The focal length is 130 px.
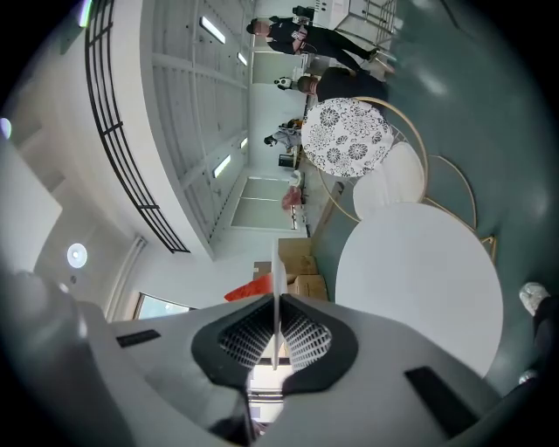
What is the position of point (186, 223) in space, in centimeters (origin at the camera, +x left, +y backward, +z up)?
(156.1, -194.7, 6.4)

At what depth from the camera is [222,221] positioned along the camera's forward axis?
12.048ft

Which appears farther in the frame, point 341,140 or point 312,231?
point 312,231

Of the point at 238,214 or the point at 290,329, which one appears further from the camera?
the point at 238,214

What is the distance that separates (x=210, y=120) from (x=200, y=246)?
2870mm

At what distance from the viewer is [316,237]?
8.659ft

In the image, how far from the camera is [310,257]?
2454 millimetres

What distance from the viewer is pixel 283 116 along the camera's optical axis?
13.635 feet

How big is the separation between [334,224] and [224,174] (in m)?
3.55

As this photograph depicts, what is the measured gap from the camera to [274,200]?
4586mm

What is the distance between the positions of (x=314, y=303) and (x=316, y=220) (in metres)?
3.20

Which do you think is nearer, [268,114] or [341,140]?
[341,140]

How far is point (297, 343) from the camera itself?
0.08m

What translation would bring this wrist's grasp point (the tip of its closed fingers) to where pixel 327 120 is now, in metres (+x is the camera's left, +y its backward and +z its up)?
(-0.198, -0.317, 0.478)

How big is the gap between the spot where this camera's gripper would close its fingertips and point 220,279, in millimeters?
3006

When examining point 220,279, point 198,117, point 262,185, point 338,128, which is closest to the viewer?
point 338,128

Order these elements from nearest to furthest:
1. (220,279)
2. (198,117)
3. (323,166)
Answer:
(323,166), (198,117), (220,279)

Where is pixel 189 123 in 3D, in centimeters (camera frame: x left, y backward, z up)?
(161.8, -174.0, 188.3)

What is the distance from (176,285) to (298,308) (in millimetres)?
3432

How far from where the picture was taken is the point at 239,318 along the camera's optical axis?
6.6 cm

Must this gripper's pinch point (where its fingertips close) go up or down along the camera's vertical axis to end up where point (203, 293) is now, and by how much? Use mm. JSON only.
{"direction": "down", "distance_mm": 1321}

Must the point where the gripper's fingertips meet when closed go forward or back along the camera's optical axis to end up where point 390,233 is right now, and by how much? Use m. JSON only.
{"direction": "forward", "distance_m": 0.136}

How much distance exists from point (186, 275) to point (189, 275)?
6.6cm

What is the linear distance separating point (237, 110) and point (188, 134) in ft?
10.03

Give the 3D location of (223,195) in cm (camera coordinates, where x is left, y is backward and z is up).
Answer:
(177.9, -390.7, 102.6)

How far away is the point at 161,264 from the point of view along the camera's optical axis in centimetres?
254.8

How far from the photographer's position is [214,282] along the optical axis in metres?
2.55
